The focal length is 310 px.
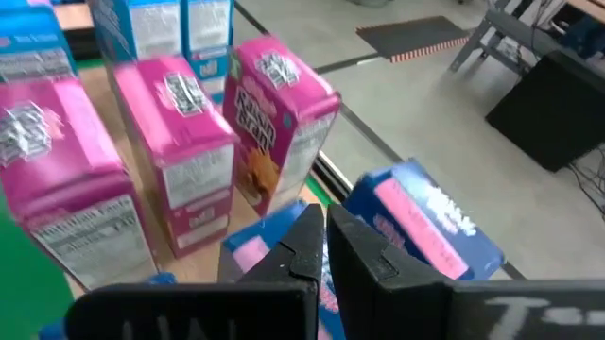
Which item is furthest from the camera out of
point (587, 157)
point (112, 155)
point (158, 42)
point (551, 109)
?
point (587, 157)

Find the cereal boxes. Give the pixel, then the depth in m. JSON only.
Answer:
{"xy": [180, 179], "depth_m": 0.154}

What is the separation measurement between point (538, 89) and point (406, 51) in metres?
1.009

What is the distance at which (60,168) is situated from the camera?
0.119 meters

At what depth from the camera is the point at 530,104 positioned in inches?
81.69

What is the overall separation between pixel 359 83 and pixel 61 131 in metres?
2.176

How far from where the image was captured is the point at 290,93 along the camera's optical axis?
7.21 inches

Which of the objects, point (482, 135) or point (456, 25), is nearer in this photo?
point (482, 135)

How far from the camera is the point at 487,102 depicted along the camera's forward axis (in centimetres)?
244.1

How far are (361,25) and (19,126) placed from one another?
292.1cm

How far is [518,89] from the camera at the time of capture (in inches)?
82.21

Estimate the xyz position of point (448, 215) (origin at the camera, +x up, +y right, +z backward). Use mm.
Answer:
(-24, 75, -153)

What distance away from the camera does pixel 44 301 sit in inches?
12.30

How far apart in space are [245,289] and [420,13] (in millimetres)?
3778

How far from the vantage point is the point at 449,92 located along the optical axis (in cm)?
239.1

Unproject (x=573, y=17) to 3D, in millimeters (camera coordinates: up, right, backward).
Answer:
(1183, 2150, -2395)

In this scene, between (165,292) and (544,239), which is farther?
(544,239)

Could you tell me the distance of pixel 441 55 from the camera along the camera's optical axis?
273.4 centimetres
